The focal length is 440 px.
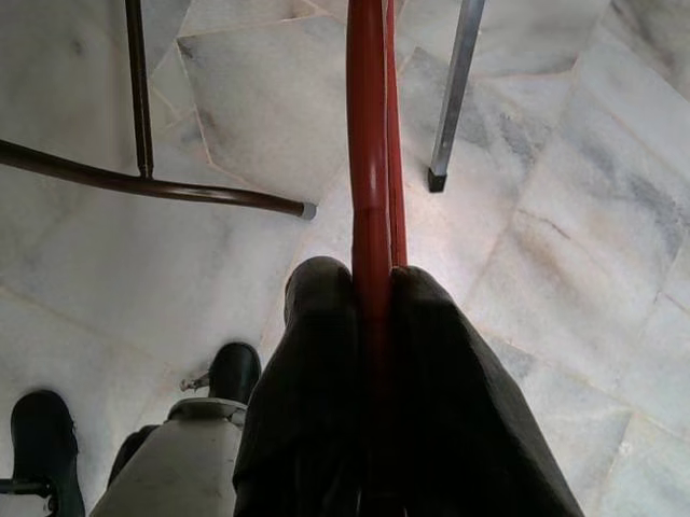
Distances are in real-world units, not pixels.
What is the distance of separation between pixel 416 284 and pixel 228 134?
2.003 ft

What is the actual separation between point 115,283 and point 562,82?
741 mm

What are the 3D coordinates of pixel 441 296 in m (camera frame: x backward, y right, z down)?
(-0.078, 0.017, 0.008)

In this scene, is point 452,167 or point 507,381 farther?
point 452,167

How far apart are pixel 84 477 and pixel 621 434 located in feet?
2.546

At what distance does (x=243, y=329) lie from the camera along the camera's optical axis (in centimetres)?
60.5

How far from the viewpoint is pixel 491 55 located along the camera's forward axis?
67.6 cm

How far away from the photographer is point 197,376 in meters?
0.594

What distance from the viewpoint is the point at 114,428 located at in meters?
0.577

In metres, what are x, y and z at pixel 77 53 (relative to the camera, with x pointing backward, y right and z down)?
(-0.612, -0.388, -0.287)

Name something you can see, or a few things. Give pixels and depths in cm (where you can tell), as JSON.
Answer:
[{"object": "thin red hanger", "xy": [367, 129]}, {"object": "metal leg", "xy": [452, 96], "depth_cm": 59.6}, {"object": "dark tube", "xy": [140, 183], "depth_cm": 44.9}]

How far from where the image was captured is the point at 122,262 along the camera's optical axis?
0.598 metres

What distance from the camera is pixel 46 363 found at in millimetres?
578

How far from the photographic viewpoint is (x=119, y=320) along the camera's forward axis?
590 mm

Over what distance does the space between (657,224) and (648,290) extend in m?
0.108

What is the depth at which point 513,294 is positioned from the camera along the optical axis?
0.663m

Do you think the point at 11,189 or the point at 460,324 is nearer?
the point at 460,324

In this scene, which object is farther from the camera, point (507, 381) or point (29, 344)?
point (29, 344)
